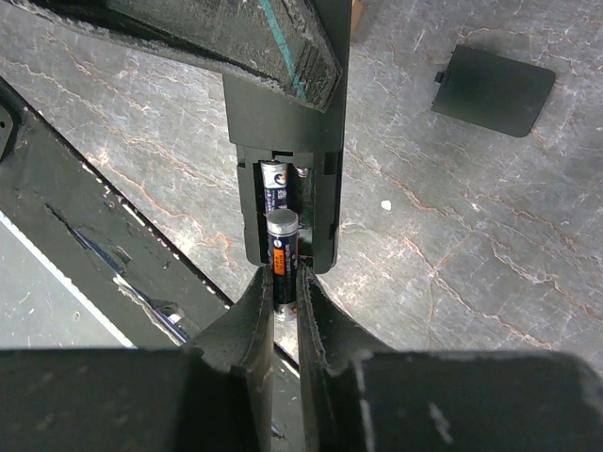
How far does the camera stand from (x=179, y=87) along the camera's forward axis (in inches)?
11.80

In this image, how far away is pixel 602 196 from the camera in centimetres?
23.6

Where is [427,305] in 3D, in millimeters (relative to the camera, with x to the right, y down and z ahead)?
(88, 56, 288)

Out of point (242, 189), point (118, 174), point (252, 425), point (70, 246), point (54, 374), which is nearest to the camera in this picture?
point (54, 374)

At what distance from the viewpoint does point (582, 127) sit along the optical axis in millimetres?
229

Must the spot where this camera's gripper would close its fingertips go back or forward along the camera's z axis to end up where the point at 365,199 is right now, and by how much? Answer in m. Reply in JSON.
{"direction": "forward", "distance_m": 0.131}

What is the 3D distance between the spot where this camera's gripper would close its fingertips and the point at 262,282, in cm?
2.7

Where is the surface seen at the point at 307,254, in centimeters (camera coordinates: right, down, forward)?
(0.2, 1.1, 16.2)

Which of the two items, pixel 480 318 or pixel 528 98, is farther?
pixel 480 318

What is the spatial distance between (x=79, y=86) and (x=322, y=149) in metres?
0.288

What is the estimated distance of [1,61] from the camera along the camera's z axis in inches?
13.71

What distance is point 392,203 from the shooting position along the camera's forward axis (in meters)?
0.276

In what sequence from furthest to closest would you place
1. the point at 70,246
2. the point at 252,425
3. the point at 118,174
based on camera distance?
the point at 70,246 > the point at 118,174 > the point at 252,425

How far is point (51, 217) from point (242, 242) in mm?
197

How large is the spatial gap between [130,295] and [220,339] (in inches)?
12.77

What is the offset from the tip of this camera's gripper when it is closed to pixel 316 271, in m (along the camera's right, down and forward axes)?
(0.011, 0.001, 0.016)

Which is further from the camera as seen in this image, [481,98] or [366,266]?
[366,266]

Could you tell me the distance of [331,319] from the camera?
0.094m

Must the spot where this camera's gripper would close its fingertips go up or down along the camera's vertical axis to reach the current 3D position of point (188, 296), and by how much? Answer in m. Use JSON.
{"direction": "down", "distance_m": 0.044}

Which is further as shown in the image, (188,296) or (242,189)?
(188,296)

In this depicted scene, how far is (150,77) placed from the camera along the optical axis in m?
0.306

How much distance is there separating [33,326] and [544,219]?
492 mm

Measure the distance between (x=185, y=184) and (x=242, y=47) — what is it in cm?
22.8

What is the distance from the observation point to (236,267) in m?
0.331

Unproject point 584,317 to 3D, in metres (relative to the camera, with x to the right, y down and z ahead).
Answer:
(0.177, 0.058, 0.258)

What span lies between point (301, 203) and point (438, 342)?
0.649 ft

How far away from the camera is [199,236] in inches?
13.14
